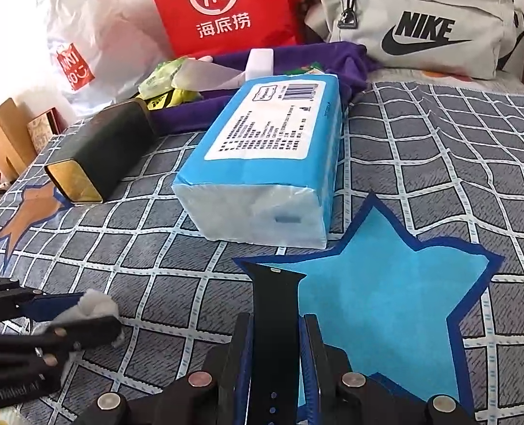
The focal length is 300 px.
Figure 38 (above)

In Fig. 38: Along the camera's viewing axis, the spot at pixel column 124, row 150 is 30.1 cm out.
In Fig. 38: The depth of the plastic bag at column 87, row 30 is 37.6 cm.
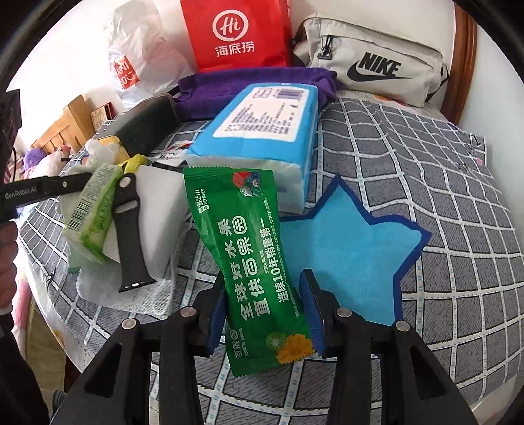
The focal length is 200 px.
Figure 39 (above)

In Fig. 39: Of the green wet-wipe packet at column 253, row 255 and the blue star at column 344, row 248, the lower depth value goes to the green wet-wipe packet.
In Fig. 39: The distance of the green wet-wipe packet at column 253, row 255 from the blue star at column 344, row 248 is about 7.1 cm.
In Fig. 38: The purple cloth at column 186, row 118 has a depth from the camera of 32.5 cm.
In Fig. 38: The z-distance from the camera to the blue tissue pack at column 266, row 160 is 16.6 cm.
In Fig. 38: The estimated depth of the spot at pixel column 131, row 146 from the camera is 31.2 cm.
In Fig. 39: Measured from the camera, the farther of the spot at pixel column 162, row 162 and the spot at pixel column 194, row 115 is the spot at pixel column 194, row 115.
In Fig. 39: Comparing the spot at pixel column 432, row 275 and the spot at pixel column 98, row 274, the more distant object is the spot at pixel column 98, row 274.
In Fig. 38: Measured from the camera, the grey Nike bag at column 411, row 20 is 32.6 cm away.
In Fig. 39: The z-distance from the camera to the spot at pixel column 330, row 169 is 18.8 cm.
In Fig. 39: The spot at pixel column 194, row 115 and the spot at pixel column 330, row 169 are 22.8 cm apart.
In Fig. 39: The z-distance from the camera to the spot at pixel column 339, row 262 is 13.0 cm.
